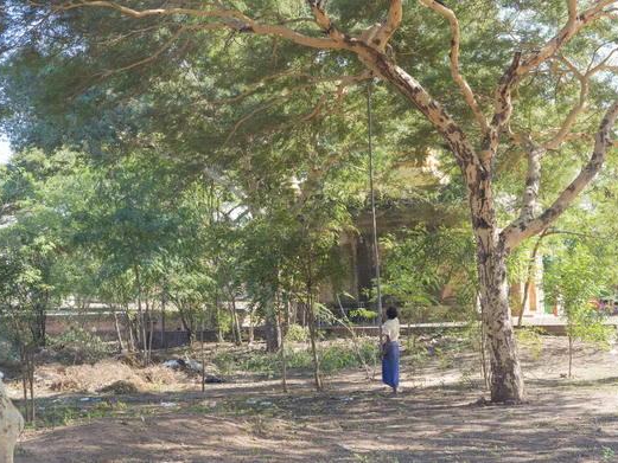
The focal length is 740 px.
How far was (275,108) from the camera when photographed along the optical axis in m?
14.3

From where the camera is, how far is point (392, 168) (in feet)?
70.2

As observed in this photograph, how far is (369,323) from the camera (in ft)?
75.7

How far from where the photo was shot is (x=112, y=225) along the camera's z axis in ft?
53.4

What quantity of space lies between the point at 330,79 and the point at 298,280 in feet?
11.9

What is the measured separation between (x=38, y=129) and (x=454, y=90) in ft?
37.2

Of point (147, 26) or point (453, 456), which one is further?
point (147, 26)

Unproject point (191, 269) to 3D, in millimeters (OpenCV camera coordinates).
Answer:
(-2730, 883, 17266)

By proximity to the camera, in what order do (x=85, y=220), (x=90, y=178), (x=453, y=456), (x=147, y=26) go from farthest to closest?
(x=90, y=178) > (x=85, y=220) > (x=147, y=26) > (x=453, y=456)

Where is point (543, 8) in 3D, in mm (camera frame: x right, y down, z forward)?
(4237, -4023, 13255)

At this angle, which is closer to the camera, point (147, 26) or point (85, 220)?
point (147, 26)

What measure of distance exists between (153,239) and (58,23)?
21.1 feet

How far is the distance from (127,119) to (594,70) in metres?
11.1

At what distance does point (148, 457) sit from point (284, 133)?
848 centimetres

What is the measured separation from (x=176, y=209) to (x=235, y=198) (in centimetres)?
805

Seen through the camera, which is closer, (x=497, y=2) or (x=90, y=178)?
(x=497, y=2)

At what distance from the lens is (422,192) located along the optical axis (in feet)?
73.9

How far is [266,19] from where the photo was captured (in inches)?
512

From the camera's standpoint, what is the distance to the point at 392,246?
15061 mm

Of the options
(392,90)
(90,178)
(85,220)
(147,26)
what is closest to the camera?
(147,26)

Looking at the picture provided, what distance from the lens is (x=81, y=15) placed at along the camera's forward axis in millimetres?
10683

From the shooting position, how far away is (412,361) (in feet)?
58.1

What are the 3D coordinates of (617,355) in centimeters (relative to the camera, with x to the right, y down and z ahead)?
(790, 319, 1877)
